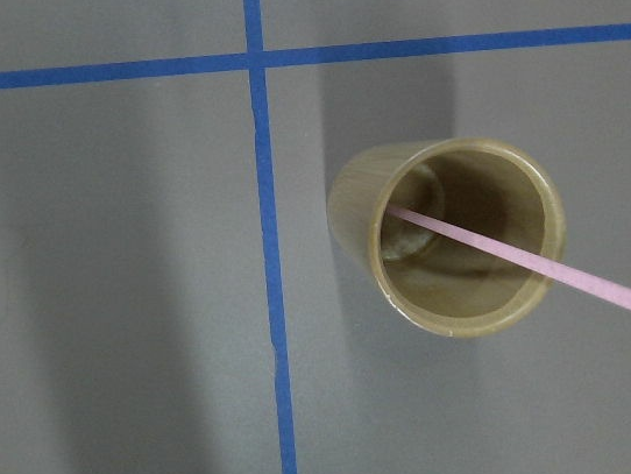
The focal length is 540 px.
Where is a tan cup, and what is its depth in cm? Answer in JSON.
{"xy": [361, 202], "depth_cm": 23.8}
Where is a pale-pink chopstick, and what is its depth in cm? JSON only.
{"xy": [533, 262], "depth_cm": 21.8}
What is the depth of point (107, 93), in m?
0.33
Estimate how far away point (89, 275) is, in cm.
33.9
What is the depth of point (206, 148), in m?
0.33
